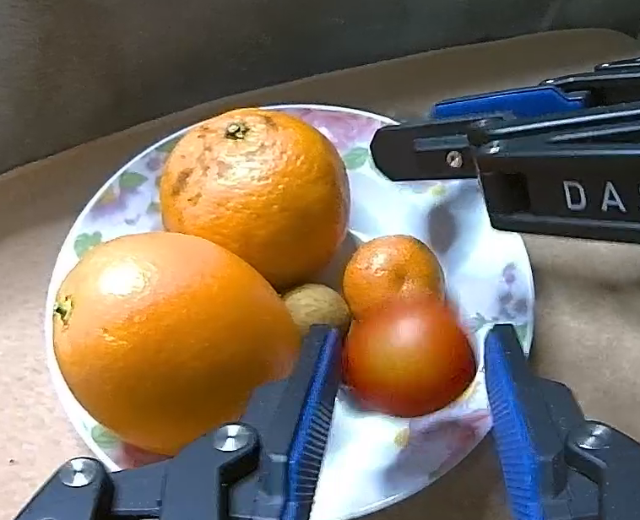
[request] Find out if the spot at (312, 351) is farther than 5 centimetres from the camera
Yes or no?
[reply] yes
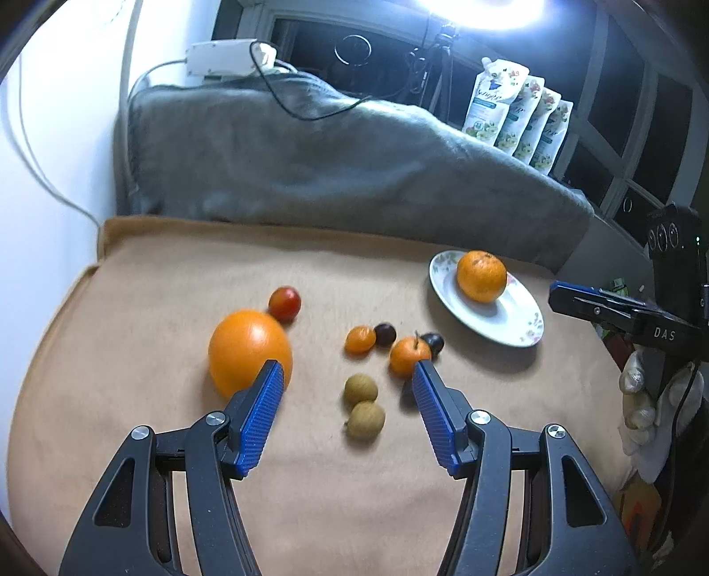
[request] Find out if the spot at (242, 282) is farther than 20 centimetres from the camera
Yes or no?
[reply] yes
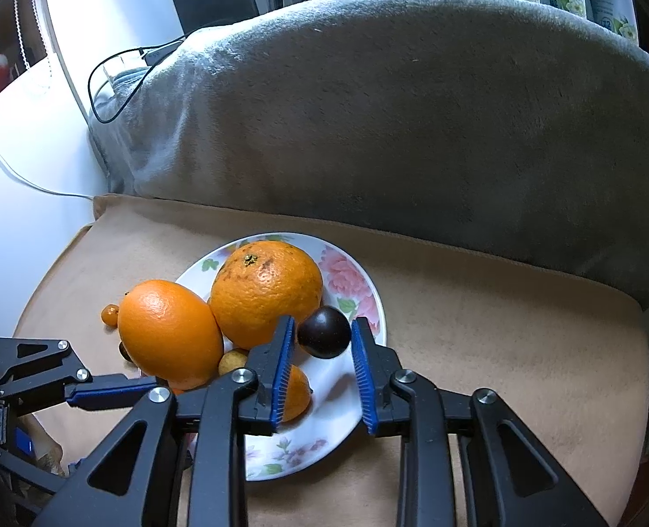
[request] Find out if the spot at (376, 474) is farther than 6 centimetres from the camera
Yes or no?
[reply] yes
